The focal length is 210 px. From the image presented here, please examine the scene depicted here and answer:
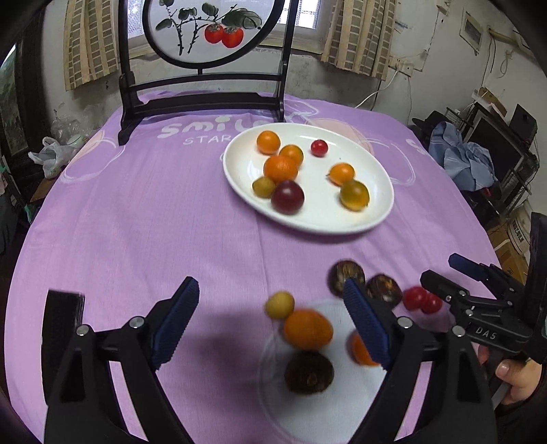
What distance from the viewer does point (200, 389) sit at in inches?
5.25

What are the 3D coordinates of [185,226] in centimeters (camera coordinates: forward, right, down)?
(23.4, -10.0, 0.2)

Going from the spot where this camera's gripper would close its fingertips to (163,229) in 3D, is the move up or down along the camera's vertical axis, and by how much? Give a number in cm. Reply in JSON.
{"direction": "up", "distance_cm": 3.0}

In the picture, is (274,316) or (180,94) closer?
(274,316)

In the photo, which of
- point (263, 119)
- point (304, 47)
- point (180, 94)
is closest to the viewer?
point (263, 119)

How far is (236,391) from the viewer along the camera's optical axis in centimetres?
13.8

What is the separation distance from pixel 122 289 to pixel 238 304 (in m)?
0.127

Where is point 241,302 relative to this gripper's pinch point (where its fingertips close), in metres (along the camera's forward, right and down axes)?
(0.059, -0.027, 0.040)

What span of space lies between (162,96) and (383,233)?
616mm

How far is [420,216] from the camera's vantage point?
29.3 centimetres

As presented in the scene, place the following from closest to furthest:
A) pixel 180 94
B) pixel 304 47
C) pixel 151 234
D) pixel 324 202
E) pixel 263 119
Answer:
pixel 151 234
pixel 324 202
pixel 263 119
pixel 180 94
pixel 304 47

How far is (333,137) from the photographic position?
0.364 metres

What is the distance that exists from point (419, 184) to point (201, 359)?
46.3 cm

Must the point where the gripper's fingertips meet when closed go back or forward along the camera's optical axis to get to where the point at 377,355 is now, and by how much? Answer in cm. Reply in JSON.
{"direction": "back", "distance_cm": 6.5}

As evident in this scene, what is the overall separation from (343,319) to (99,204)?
351 mm

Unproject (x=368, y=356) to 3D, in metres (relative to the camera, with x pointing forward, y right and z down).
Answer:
(0.143, 0.087, 0.116)

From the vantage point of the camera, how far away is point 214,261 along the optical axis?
0.213 m

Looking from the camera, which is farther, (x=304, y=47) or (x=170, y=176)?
(x=304, y=47)

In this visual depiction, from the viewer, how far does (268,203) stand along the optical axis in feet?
0.843

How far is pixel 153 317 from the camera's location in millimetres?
75

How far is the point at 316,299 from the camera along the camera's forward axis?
0.200m

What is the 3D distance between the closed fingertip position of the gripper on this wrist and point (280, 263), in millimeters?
91

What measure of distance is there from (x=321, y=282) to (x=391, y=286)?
0.258 ft

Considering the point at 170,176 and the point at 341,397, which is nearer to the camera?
the point at 341,397

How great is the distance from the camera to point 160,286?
186mm

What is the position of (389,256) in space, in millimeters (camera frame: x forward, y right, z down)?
(242, 156, 42)

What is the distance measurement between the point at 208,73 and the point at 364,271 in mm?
452
